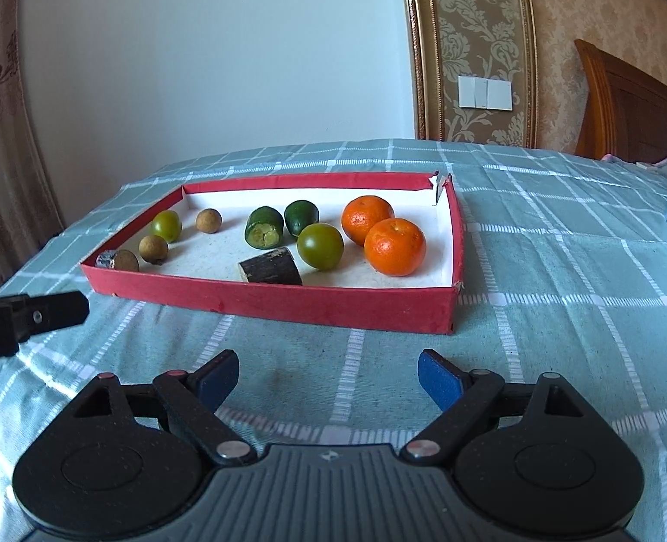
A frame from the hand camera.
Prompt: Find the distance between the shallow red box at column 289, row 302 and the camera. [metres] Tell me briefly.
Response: About 0.189m.

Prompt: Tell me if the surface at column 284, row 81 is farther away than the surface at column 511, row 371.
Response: Yes.

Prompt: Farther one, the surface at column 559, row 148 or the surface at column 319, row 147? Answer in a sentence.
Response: The farther one is the surface at column 559, row 148.

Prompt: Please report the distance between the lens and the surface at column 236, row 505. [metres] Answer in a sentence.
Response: The surface at column 236, row 505 sits about 0.040m away.

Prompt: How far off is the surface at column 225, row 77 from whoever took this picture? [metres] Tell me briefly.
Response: 0.744m or so.

